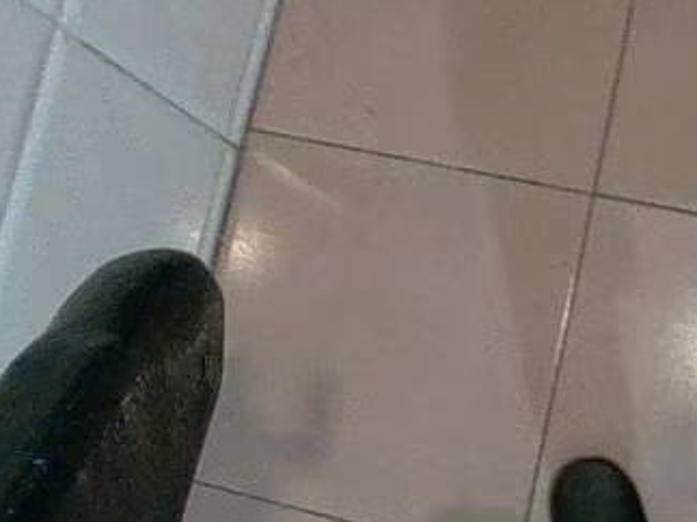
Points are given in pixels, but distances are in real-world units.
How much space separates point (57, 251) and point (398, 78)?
32.4 cm

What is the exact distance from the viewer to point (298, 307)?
70.4 cm

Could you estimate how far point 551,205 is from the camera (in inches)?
26.25

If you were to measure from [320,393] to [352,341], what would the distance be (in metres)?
0.047

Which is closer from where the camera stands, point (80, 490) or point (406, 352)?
point (80, 490)

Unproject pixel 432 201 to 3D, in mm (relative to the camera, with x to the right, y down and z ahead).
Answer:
(67, -47, 690)

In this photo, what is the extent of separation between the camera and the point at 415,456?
0.665 metres

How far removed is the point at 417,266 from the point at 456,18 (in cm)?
20.5

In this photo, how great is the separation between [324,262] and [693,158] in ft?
0.976

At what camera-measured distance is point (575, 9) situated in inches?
26.91

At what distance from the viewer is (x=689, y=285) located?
0.634 meters

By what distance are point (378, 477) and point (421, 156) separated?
251mm

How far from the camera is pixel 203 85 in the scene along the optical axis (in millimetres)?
635

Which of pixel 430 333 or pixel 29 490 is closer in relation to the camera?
pixel 29 490

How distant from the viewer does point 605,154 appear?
26.09 inches

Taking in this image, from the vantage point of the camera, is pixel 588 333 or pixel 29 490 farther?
pixel 588 333

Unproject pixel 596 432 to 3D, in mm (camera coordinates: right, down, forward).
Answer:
(184, 127, 637)

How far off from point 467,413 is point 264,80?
0.314m

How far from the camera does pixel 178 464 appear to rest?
0.089 metres

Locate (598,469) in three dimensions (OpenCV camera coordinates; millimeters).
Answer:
(182, 152, 625)

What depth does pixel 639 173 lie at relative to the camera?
2.147 ft
